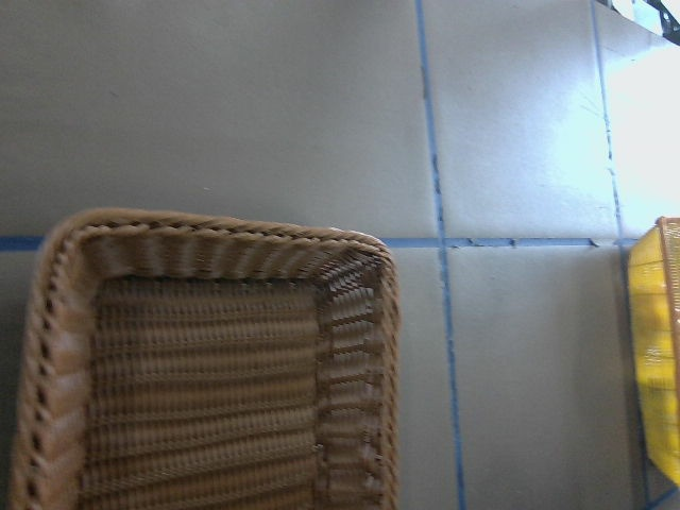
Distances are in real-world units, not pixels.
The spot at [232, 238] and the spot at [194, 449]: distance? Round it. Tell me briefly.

About 15 cm.

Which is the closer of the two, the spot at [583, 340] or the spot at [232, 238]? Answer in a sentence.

It's the spot at [232, 238].

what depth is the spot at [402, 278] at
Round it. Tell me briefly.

Estimated at 49 cm.

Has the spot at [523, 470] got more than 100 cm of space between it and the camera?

No

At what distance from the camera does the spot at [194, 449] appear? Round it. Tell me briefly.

35 cm from the camera.

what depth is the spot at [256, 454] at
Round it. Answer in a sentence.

That's 37 cm.

